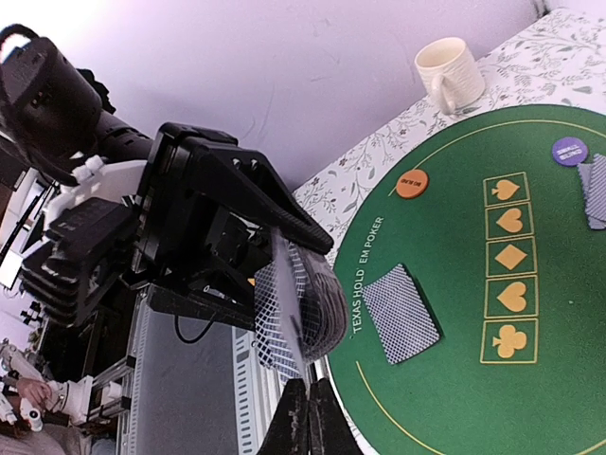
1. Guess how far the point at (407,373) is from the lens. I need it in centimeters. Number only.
30.1
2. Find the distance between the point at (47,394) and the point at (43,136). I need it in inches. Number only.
38.3
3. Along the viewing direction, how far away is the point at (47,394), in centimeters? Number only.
65.0
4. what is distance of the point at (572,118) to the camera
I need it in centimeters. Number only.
30.6
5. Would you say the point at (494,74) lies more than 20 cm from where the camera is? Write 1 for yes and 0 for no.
1
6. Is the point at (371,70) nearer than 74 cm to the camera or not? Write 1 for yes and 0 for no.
1
